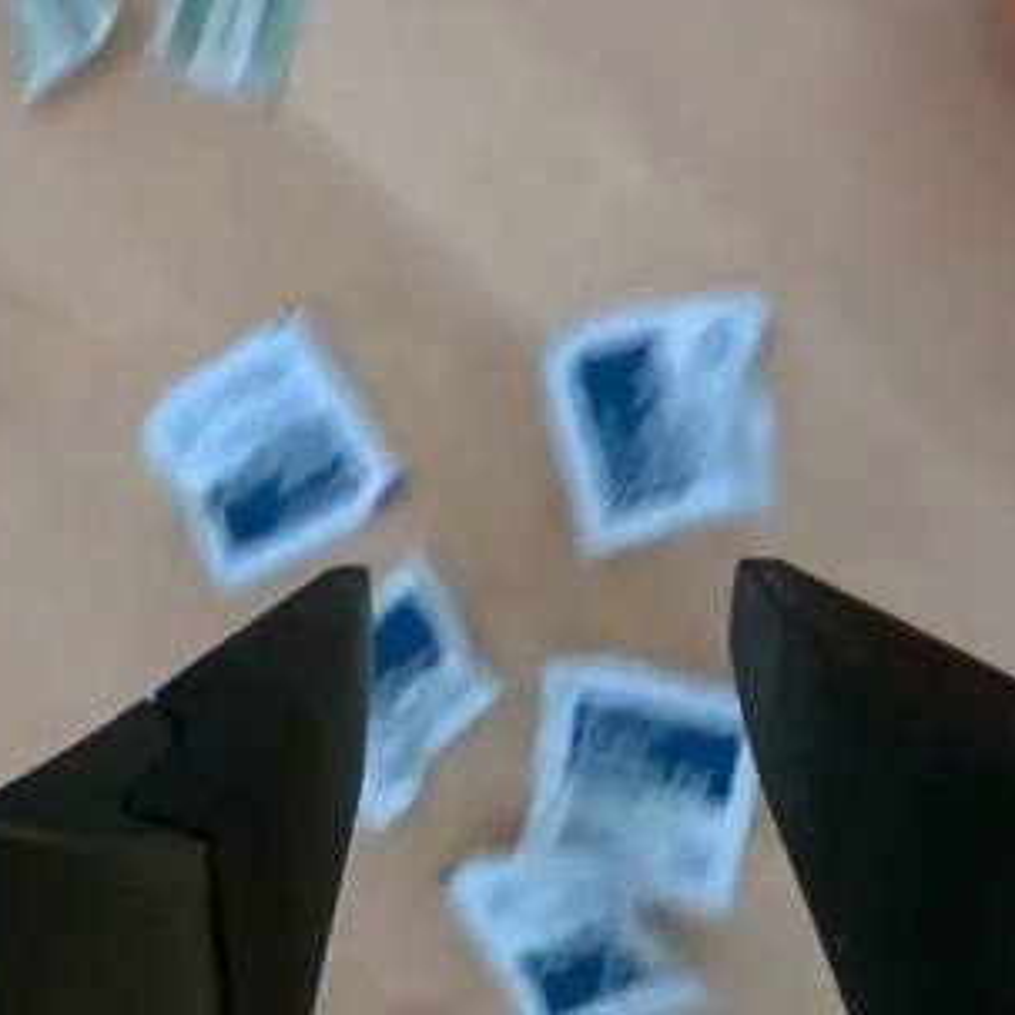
**What depth does the camera see the small white packet at (262,447) at? No need to be exact. Spell it out.**
Twenty-five centimetres.

**Does the small white packet at (262,447) measure wider than 3 centimetres across? Answer yes or no.**
Yes.

